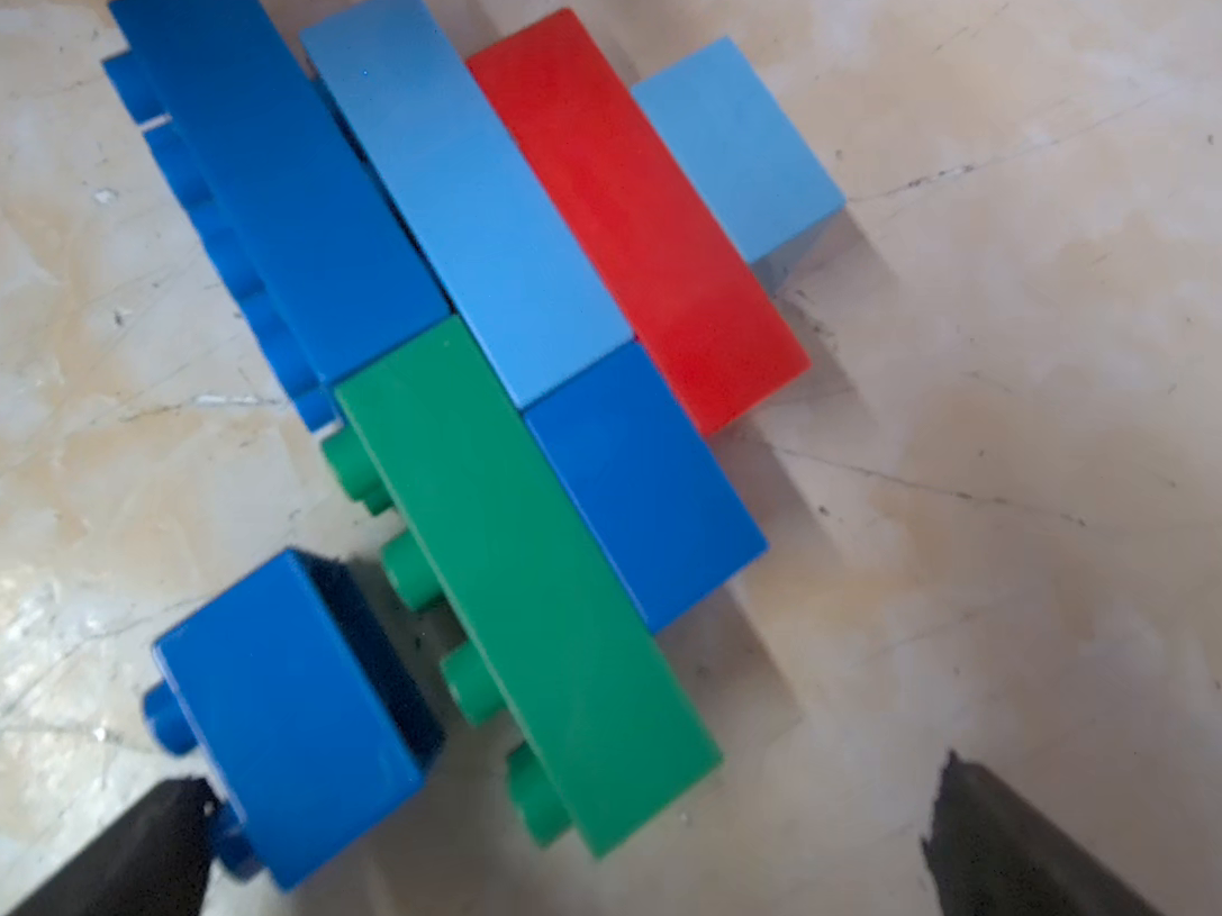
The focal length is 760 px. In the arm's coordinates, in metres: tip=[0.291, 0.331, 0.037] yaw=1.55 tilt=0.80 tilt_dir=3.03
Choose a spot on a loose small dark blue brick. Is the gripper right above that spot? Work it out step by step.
Loose small dark blue brick: pixel (296, 710)
Spot straight below the gripper: (568, 835)
Gap right in the picture ≈ -0.034 m
Gap up in the picture ≈ 0.014 m
Picture right, in the arm's axes = (cos(yaw), sin(yaw)) = (cos(1.55), sin(1.55)) = (0.021, 1.000)
Picture up, in the arm's axes = (-sin(yaw), cos(yaw)) = (-1.000, 0.021)
Move = gap right × picture right + gap up × picture up = -0.034 × (0.021, 1.000) + 0.014 × (-1.000, 0.021) = (-0.015, -0.034) m
Target = tip + move = (0.291, 0.331) + (-0.015, -0.034) = (0.276, 0.297) m
Length of the move = √((-0.015)² + (-0.034)²) = 0.037 m
Lined up (within 0.02 m)? 0.037 ≥ 0.02, so no
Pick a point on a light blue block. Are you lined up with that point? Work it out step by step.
Light blue block: pixel (504, 266)
Spot straight below the gripper: (568, 835)
Gap right in the picture ≈ -0.010 m
Gap up in the picture ≈ 0.070 m
Picture right, in the arm's axes = (cos(yaw), sin(yaw)) = (cos(1.55), sin(1.55)) = (0.021, 1.000)
Picture up, in the arm's axes = (-sin(yaw), cos(yaw)) = (-1.000, 0.021)
Move = gap right × picture right + gap up × picture up = -0.010 × (0.021, 1.000) + 0.070 × (-1.000, 0.021) = (-0.070, -0.009) m
Target = tip + move = (0.291, 0.331) + (-0.070, -0.009) = (0.221, 0.322) m
Length of the move = √((-0.070)² + (-0.009)²) = 0.071 m
Lined up (within 0.02 m)? 0.071 ≥ 0.02, so no
